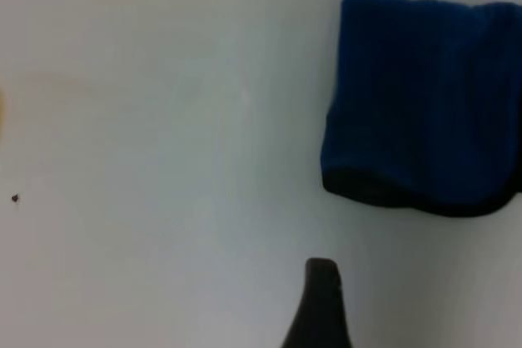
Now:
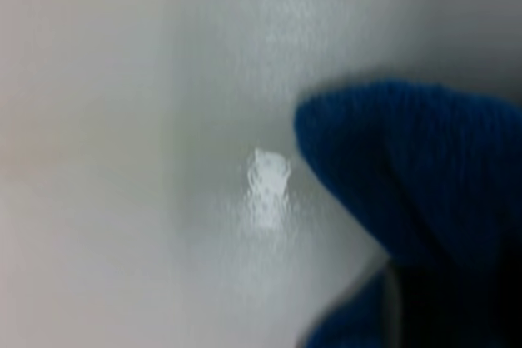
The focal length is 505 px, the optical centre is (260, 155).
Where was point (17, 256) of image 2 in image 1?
[113, 109]
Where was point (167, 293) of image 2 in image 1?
[192, 138]
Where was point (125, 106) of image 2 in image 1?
[185, 27]
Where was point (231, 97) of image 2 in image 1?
[236, 26]
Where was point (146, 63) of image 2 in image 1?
[198, 7]
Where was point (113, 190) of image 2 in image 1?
[172, 72]
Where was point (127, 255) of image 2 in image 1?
[173, 111]
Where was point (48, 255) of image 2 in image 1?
[131, 109]
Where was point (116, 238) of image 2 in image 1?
[169, 101]
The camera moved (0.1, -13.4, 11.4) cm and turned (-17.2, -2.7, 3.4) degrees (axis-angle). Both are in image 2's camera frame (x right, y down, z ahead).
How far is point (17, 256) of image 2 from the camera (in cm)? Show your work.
Same point in image 1: (113, 109)
Lens distortion: small
Without the rotation = (113, 109) rotated by (17.2, 2.7, -3.4) degrees = (122, -42)
Parallax in y = -42 - 256 = -298 px
Pixels from centre = -42 - 155 = -197 px
Depth = (focal length * move down - pixels from centre * move ahead) / parallax = (505 * (-13.4) - (-197) * 11.4) / (-298) = (-6767 - (-2245.8)) / (-298) = -4521.2 / (-298) = 15.2 cm
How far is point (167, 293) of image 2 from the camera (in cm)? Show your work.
Same point in image 1: (192, 138)
Lens distortion: small
Without the rotation = (192, 138) rotated by (17.2, 2.7, -3.4) degrees = (208, -16)
Parallax in y = -16 - 293 = -309 px
Pixels from centre = -16 - 155 = -171 px
Depth = (focal length * move down - pixels from centre * move ahead) / parallax = (505 * (-13.4) - (-171) * 11.4) / (-309) = (-6767 - (-1949.4)) / (-309) = -4817.6 / (-309) = 15.6 cm
